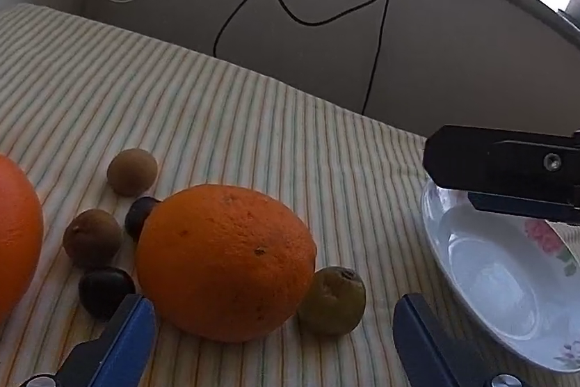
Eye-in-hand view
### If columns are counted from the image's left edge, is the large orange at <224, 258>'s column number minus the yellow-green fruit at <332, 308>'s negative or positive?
Negative

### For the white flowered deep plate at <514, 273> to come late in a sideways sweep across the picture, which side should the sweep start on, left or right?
Left

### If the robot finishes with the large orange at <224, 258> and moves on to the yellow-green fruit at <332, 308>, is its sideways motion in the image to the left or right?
Right

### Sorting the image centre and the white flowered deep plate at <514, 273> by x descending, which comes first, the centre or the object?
The object

